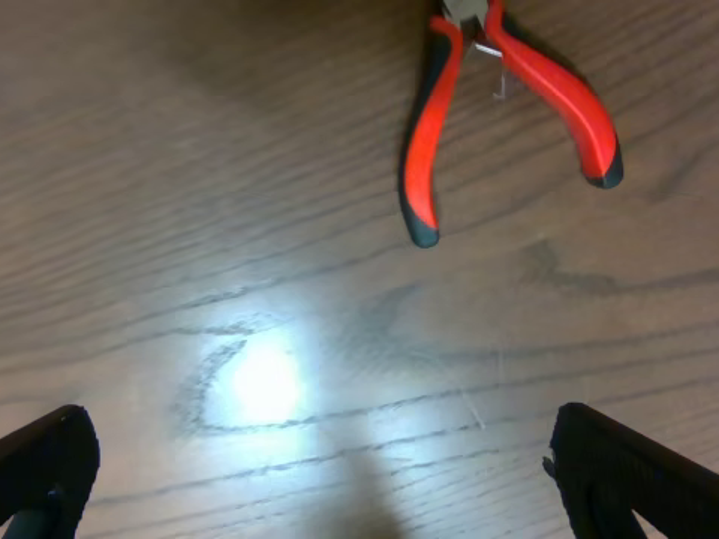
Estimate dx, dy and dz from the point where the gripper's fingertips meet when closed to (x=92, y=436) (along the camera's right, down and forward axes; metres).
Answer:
(-0.044, -0.001, -0.003)

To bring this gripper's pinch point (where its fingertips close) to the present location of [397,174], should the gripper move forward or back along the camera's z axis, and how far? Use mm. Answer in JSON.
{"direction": "forward", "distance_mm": 99}

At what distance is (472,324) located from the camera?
0.215 meters

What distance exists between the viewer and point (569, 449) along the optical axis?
0.305 ft

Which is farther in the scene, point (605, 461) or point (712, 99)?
point (712, 99)

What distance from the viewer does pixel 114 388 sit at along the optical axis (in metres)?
0.215

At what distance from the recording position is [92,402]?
0.216 m

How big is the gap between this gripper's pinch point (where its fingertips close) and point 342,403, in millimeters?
132

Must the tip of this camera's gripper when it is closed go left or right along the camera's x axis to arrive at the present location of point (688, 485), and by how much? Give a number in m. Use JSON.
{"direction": "right", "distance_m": 0.051}

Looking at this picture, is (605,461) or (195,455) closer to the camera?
(605,461)

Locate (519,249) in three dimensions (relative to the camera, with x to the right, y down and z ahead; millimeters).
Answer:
(65, -8, 206)

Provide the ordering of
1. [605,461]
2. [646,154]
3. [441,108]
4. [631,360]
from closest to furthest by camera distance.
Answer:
[605,461], [441,108], [646,154], [631,360]

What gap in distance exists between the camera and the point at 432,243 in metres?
0.191

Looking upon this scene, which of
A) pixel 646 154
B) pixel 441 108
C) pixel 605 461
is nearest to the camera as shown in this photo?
pixel 605 461

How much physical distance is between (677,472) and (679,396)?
0.192 meters

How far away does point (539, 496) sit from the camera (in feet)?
0.801

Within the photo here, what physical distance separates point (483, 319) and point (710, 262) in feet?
0.310

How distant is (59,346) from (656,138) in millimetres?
263

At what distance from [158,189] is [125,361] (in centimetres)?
8.1

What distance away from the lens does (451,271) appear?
0.679 ft

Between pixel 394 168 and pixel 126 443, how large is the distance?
0.588 feet

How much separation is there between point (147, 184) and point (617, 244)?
0.193 meters

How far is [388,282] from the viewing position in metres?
0.207

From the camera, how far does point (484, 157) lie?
0.636 feet

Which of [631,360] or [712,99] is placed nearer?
[712,99]

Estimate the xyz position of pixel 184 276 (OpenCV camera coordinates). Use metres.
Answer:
(-0.074, 0.003, 0.201)

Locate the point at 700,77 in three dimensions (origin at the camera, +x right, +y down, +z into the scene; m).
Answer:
(0.125, -0.071, 0.190)
